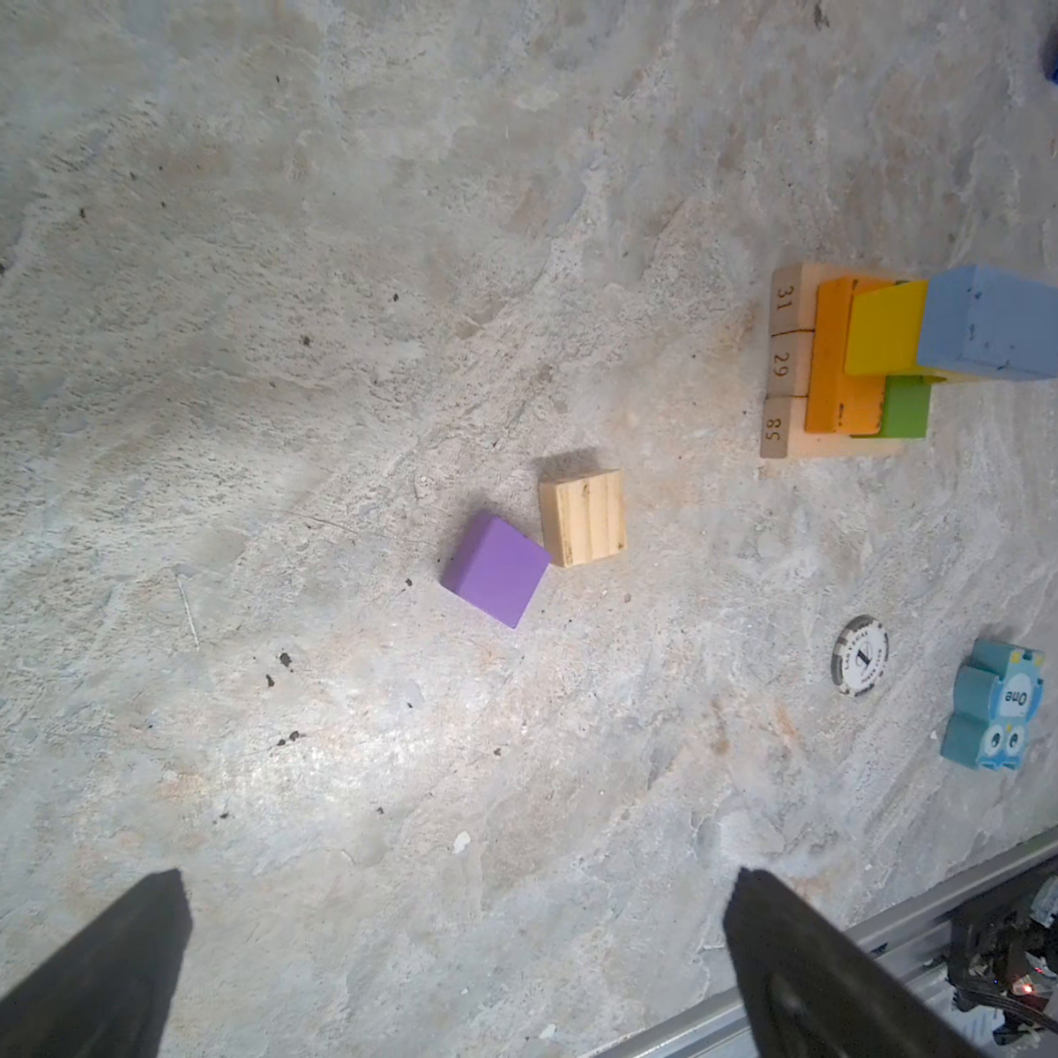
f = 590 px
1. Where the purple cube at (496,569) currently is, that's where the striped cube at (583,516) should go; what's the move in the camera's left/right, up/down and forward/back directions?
33 mm to the left, 19 mm down, 11 mm back
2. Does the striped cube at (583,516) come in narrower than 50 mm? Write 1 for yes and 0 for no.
1
